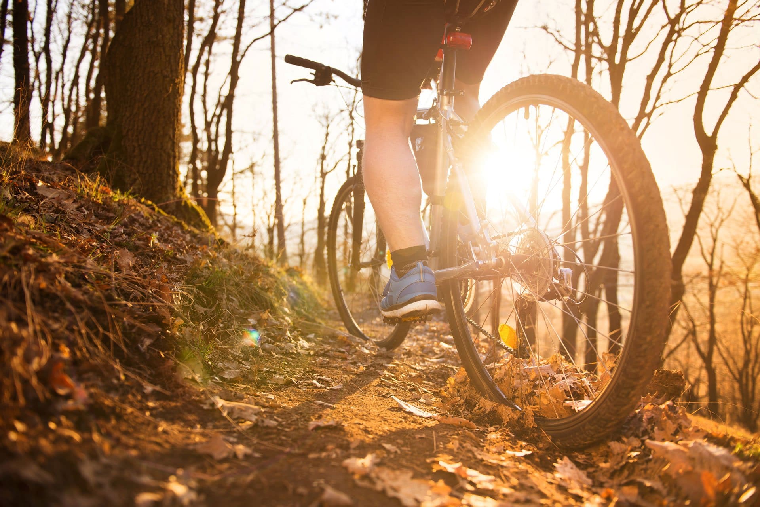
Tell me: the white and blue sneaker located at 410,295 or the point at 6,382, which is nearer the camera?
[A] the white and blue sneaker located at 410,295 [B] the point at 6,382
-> B
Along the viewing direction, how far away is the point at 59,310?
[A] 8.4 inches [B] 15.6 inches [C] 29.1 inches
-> C
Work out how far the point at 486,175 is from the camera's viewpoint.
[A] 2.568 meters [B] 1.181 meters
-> B
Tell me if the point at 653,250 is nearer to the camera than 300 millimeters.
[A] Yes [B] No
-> B
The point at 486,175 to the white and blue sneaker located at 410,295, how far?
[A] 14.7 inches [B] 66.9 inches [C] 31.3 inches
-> A
